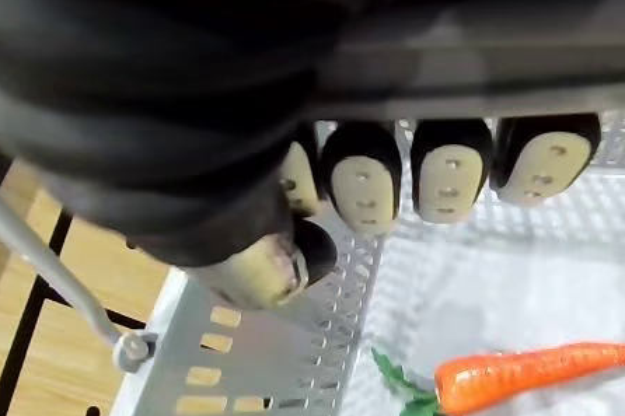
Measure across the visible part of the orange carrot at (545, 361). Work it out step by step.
Actual span ≈ 11.1 cm
Endpoints: (437, 394), (605, 343)
Span in the image = √((605 - 437)² + (394 - 343)²) = 176 px
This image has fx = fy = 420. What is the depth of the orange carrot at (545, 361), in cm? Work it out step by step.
Depth = focal length × actual span / span in the image = 420 × 11.1 / 176 = 26.5 cm
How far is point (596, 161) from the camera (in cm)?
31.2
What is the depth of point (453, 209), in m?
0.104
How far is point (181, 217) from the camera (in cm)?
6.4
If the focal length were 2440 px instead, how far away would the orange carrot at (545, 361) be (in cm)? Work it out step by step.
Depth = focal length × actual span / span in the image = 2440 × 11.1 / 176 = 153.9 cm
